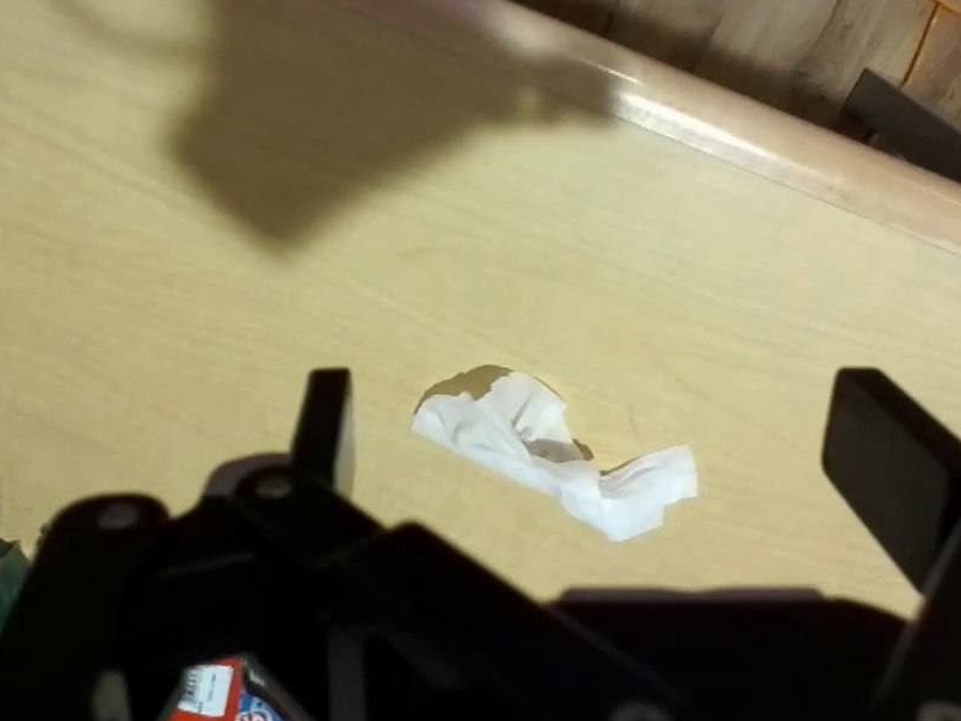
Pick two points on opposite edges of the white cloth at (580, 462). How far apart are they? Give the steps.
Actual size ≈ 14.7 cm
Opposite edges: (432, 395), (672, 504)
Size in pixels = √((672 − 432)² + (504 − 395)²) = 264 px
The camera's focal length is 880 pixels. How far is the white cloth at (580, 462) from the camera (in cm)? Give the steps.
Depth = focal length × actual size / size in pixels = 880 × 14.7 / 264 = 49.0 cm
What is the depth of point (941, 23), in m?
1.078
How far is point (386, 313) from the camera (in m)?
0.467
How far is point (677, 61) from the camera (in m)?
1.146
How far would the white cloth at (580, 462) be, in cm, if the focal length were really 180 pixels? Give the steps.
Depth = focal length × actual size / size in pixels = 180 × 14.7 / 264 = 10.0 cm
